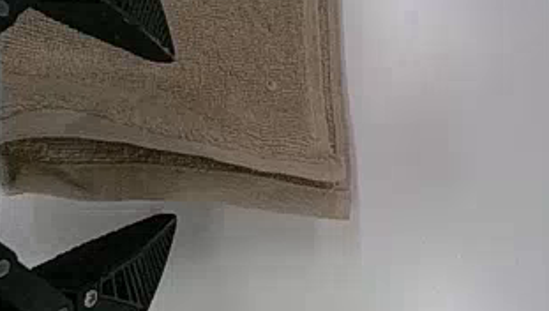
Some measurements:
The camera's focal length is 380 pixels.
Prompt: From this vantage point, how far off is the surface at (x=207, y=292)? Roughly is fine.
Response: Roughly 20 centimetres.

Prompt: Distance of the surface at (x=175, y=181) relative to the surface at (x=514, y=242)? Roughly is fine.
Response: 22 centimetres or so.

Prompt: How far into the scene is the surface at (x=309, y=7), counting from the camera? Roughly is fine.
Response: It's about 24 centimetres away.

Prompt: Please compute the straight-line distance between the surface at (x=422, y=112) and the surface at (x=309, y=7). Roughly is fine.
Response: Around 10 centimetres, point to point.

